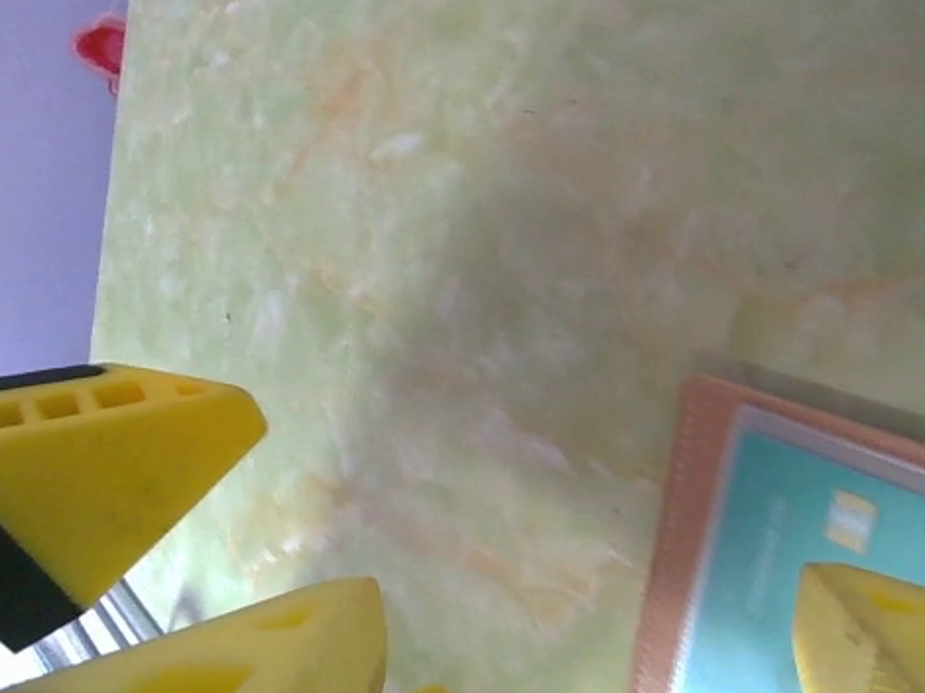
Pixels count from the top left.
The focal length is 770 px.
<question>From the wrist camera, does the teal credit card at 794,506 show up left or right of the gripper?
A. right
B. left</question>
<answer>A. right</answer>
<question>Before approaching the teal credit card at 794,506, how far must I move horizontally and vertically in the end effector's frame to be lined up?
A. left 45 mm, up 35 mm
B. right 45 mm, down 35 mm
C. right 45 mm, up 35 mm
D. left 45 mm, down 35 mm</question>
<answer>B. right 45 mm, down 35 mm</answer>
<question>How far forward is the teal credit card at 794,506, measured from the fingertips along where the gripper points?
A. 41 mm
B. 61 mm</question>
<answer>B. 61 mm</answer>
